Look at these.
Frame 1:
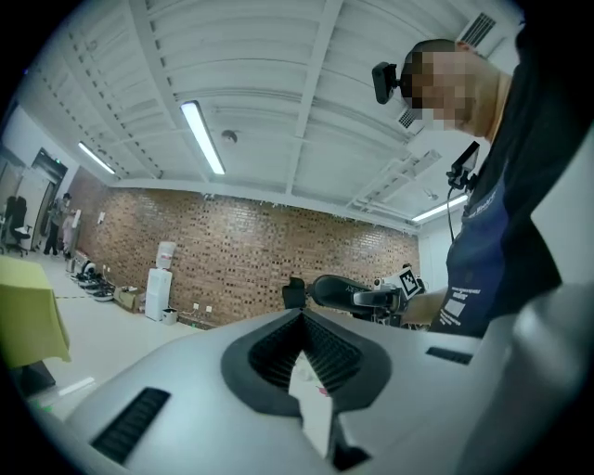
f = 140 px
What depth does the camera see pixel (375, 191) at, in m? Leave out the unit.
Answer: 2.47
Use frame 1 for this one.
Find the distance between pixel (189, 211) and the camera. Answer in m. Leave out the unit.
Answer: 2.28
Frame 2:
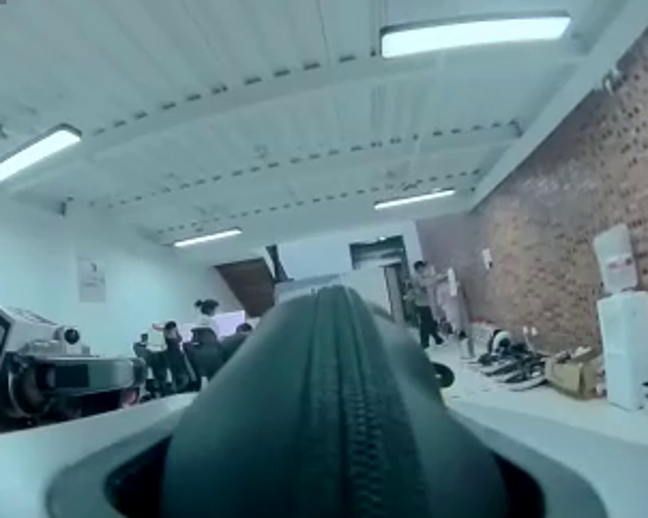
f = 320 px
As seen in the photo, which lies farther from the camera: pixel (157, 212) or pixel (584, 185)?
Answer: pixel (157, 212)
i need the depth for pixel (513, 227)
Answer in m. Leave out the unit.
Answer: 3.99
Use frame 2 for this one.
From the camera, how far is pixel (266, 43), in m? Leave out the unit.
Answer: 1.89
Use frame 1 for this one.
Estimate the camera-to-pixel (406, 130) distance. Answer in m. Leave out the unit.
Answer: 0.95
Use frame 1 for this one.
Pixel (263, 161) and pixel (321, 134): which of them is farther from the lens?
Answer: pixel (263, 161)
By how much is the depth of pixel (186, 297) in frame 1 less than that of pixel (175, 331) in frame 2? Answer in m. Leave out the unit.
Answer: 1.57
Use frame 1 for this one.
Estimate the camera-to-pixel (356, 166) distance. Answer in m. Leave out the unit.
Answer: 1.96
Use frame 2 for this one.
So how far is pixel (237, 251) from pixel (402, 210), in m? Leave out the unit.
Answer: 3.10
